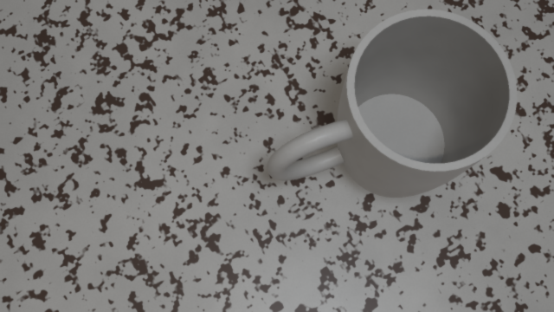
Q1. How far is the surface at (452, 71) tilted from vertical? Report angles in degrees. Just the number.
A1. 3

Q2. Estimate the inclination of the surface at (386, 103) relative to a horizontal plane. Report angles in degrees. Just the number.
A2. 0

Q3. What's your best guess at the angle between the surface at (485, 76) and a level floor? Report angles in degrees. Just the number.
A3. 89

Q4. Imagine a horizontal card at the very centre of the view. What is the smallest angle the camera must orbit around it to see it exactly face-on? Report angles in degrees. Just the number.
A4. 14

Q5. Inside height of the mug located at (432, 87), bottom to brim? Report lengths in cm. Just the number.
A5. 10

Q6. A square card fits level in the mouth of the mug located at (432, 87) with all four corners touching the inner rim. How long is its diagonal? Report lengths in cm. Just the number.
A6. 7

